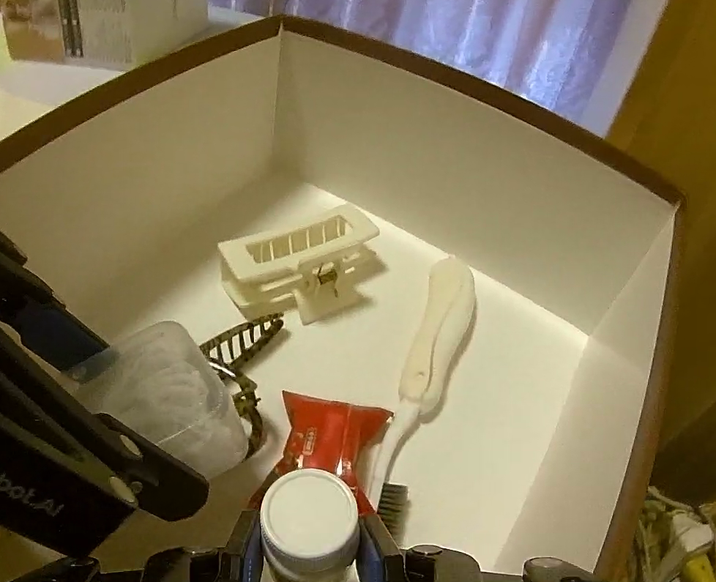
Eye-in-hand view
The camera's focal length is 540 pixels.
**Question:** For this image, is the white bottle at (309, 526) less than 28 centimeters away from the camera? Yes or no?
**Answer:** yes

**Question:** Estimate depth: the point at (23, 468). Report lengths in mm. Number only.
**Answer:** 80

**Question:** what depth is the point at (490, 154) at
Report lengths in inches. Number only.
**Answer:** 11.4

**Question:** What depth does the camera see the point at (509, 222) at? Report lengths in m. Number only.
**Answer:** 0.308

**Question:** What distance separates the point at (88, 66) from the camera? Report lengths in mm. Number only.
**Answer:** 470

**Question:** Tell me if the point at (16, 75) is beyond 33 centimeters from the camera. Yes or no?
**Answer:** yes

